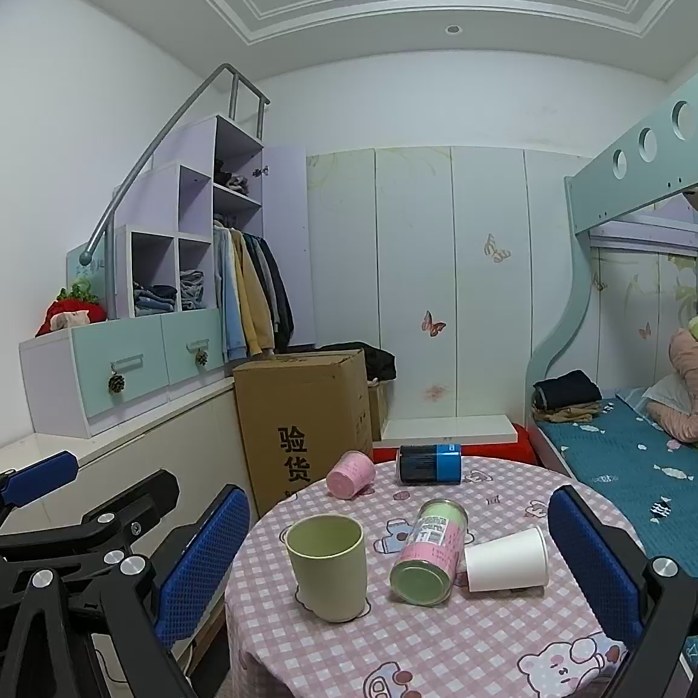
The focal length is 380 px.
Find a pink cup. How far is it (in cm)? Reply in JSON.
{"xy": [354, 469], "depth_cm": 61.9}
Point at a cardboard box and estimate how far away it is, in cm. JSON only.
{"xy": [378, 390], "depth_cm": 175.2}
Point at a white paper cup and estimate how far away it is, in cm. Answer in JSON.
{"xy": [516, 559], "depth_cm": 35.3}
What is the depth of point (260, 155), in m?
1.685
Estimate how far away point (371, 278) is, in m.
1.893
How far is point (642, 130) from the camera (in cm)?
83.1
